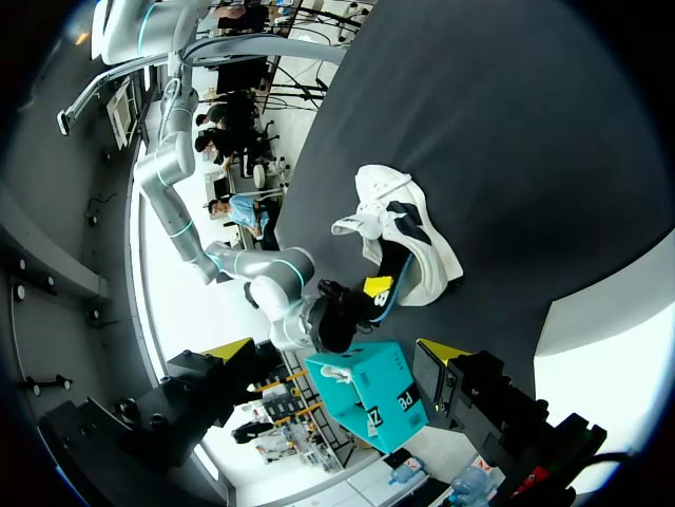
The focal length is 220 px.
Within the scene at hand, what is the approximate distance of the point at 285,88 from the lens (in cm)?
223.2

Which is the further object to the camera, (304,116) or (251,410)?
(251,410)

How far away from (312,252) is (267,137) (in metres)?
3.168

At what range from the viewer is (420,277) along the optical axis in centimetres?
33.8

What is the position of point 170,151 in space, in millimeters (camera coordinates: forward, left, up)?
(420, 439, 285)

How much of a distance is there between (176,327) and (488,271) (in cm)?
361.7

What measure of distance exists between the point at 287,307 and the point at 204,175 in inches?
165.50

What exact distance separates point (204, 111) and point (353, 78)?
480.2cm

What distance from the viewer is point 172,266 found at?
284.0 centimetres

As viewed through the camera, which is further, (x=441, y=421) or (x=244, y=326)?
(x=244, y=326)

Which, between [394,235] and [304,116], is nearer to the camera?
[394,235]

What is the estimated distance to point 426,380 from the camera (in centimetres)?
7.5

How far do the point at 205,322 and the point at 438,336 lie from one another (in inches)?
130.43

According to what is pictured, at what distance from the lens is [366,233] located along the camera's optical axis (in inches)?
12.65

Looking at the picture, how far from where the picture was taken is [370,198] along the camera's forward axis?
1.245ft

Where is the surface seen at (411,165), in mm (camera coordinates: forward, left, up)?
(368, -141, 172)

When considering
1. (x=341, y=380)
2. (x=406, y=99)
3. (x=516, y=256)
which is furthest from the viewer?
(x=341, y=380)

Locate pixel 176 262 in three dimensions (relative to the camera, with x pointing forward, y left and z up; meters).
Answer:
(2.894, 2.524, -0.055)

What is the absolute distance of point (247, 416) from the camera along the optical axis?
2506 millimetres

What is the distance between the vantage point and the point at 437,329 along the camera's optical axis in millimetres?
409

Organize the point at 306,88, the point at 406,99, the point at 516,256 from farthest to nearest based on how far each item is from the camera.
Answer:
the point at 306,88 > the point at 406,99 > the point at 516,256

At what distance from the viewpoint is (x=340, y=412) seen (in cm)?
75.4

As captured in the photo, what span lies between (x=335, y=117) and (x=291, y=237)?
60.2 centimetres
